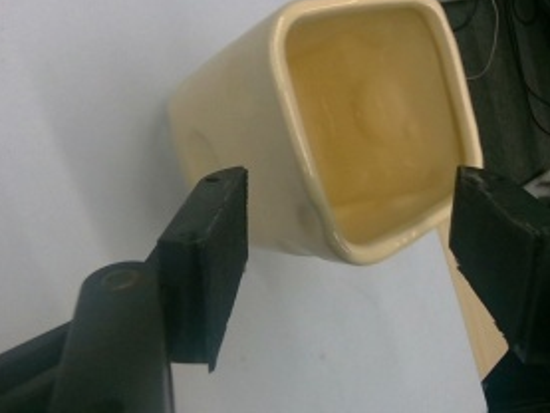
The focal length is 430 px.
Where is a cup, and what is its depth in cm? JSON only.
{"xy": [328, 102], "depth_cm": 21.2}
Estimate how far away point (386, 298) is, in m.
0.281
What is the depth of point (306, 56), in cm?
20.1
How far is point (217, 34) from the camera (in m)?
0.230
